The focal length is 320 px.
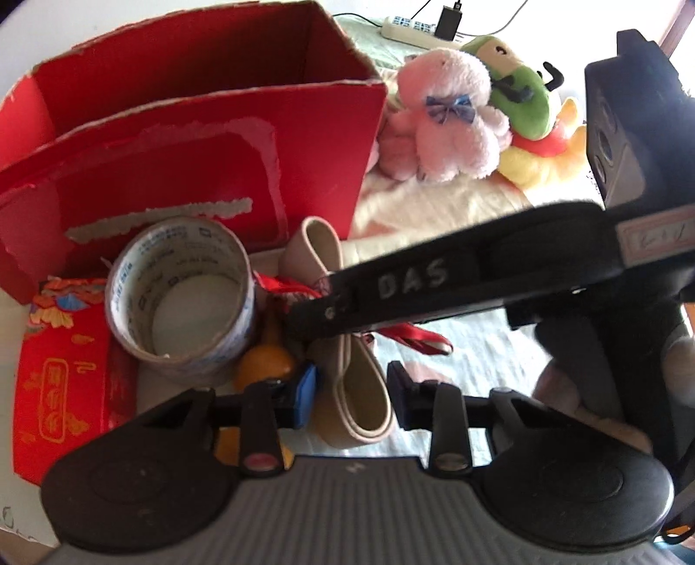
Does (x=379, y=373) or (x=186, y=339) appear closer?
(x=379, y=373)

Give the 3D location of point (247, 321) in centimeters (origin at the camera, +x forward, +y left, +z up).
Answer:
(14.8, 5.3, -1.5)

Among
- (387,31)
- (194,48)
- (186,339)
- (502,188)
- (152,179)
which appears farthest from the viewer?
(387,31)

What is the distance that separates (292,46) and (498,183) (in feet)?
0.826

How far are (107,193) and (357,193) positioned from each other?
0.494 ft

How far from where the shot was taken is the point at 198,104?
11.1 centimetres

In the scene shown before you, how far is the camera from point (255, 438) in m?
0.068

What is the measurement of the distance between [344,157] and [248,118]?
0.058 m

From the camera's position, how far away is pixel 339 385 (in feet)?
0.468

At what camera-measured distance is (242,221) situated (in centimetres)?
18.8

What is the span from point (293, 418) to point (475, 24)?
0.868 meters

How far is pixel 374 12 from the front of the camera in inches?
20.14

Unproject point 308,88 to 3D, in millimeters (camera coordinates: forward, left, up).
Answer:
(121, 22, 88)

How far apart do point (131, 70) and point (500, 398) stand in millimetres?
377

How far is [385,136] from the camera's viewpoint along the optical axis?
0.268 metres

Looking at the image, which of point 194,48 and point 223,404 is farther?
point 194,48

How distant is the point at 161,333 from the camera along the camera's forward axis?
18.3 cm

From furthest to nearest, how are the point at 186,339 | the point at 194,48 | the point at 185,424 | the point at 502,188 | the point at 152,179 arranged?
the point at 502,188
the point at 194,48
the point at 186,339
the point at 152,179
the point at 185,424

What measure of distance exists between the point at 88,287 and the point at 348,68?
0.656ft

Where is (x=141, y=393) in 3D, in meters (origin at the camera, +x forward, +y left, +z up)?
(0.163, 0.137, -0.066)

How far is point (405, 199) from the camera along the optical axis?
0.271m

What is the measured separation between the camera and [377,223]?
252 mm

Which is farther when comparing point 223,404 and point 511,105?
point 511,105
